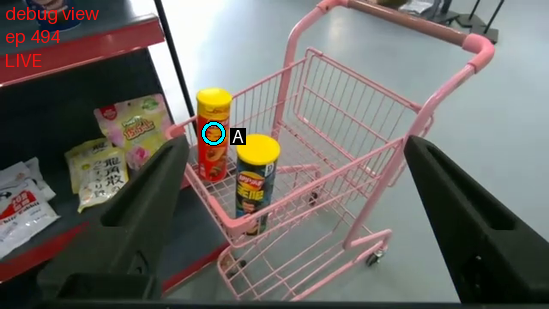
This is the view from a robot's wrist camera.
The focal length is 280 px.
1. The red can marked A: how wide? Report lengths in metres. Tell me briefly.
Somewhere near 0.06 meters.
